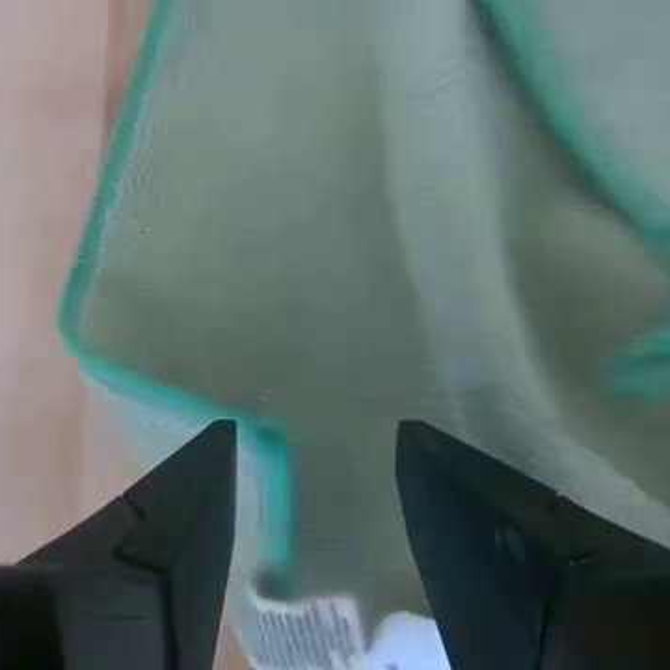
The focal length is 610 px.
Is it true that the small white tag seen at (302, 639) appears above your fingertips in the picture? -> No.
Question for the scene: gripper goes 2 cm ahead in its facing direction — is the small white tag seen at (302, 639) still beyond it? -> Yes.
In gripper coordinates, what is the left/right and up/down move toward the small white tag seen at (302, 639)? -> Right: 0.1 cm, down: 8.1 cm.
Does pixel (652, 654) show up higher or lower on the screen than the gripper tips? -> Lower.
